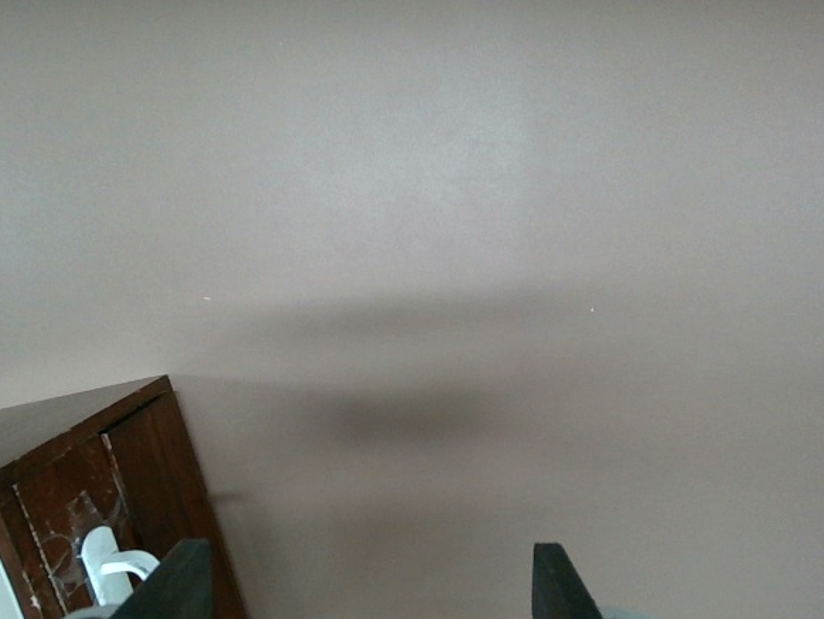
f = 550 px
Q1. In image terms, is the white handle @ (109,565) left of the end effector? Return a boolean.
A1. True

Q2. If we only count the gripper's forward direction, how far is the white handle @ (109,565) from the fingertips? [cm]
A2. 17 cm

